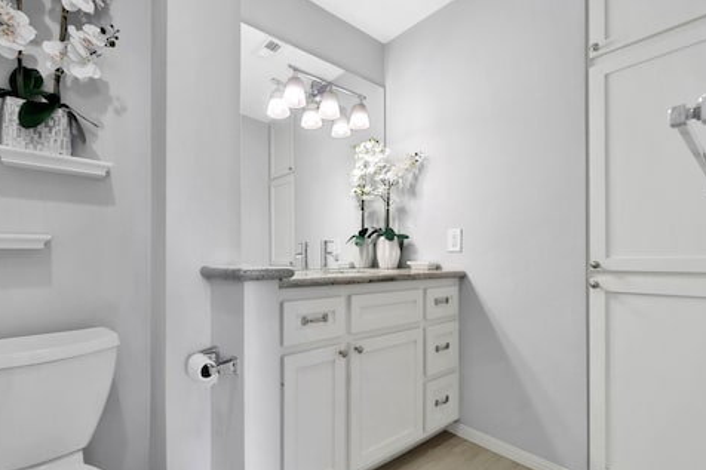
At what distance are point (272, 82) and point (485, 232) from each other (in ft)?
4.48

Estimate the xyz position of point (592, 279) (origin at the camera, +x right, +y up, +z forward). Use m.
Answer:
(0.98, -0.19, 1.61)

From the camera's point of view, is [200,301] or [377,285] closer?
[200,301]

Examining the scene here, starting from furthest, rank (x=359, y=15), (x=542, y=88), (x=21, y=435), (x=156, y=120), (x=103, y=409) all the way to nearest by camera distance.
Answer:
(x=359, y=15) → (x=542, y=88) → (x=156, y=120) → (x=103, y=409) → (x=21, y=435)

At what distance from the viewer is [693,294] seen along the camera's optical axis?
1391 millimetres

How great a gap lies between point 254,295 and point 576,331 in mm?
1403

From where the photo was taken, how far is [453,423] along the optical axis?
2022 millimetres

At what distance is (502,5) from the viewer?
1.98 meters

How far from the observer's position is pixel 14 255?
1.11 metres

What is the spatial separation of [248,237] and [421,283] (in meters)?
0.88

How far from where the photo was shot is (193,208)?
132cm

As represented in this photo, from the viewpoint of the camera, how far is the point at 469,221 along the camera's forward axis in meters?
2.03

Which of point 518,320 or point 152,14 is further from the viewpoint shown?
point 518,320

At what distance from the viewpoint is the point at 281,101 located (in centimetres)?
197

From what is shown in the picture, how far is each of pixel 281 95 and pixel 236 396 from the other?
1531mm

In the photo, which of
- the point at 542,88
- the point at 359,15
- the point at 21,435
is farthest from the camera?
the point at 359,15

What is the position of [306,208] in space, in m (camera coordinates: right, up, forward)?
(-0.29, 0.15, 2.13)

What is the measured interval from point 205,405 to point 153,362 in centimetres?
27

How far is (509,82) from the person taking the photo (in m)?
1.93

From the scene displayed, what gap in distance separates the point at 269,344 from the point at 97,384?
0.57 metres

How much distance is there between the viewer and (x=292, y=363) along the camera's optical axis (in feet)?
4.08

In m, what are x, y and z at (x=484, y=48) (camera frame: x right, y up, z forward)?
(0.67, 0.97, 2.04)

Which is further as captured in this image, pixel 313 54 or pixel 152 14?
pixel 313 54
